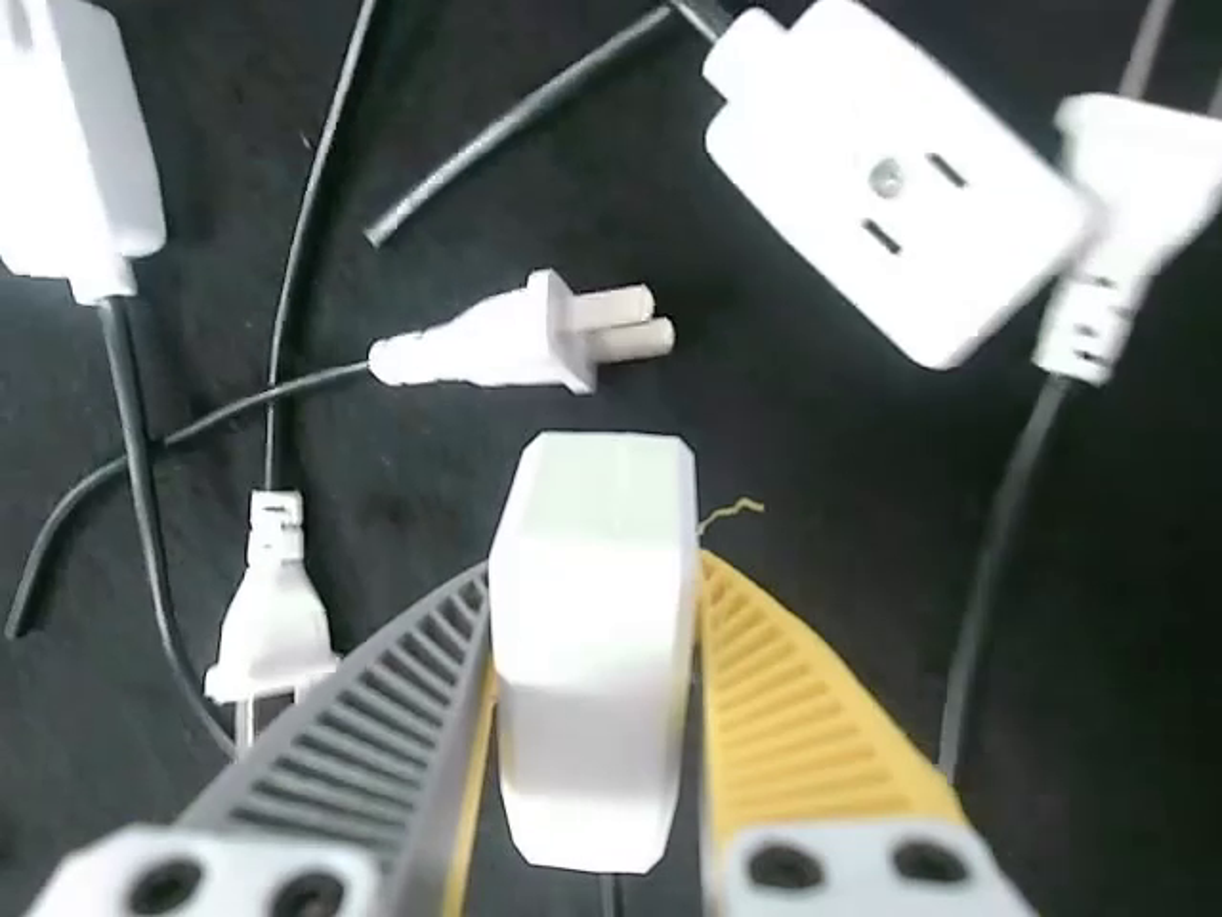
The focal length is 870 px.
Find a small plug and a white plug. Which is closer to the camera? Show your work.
Small plug: at (273, 654), depth ≈ 16.6 cm
White plug: at (1148, 161), depth ≈ 12.5 cm
Comparison: 12.5 < 16.6
Closer: white plug
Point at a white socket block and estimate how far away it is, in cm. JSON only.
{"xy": [592, 564], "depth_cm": 10.2}
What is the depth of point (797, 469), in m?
0.152
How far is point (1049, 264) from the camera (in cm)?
12.3
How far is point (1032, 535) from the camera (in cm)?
14.3
